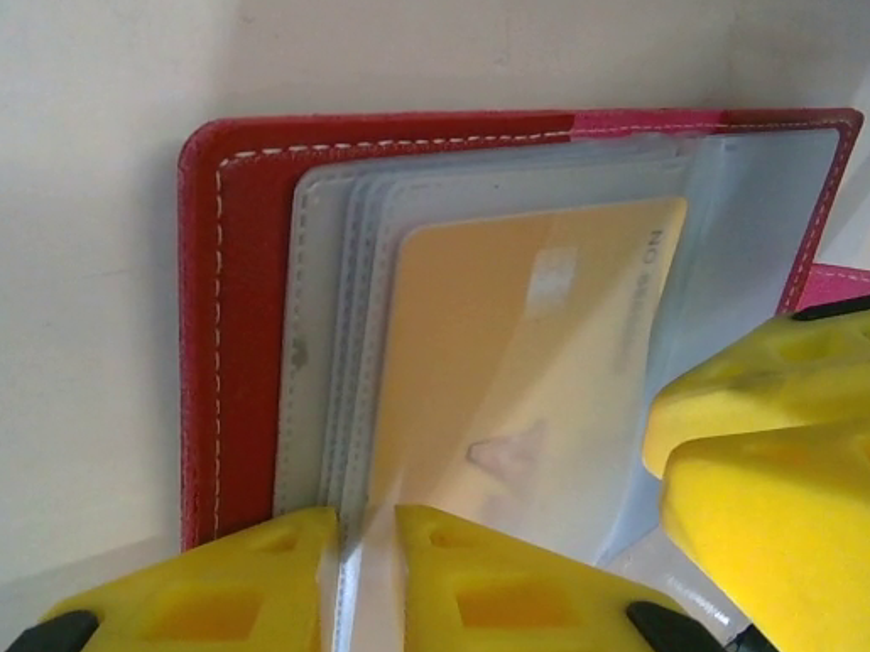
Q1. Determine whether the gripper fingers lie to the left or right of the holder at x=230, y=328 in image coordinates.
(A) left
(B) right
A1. (B)

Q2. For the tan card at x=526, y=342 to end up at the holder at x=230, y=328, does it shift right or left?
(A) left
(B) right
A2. (A)

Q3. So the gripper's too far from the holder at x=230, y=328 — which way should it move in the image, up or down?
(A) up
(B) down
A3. (A)

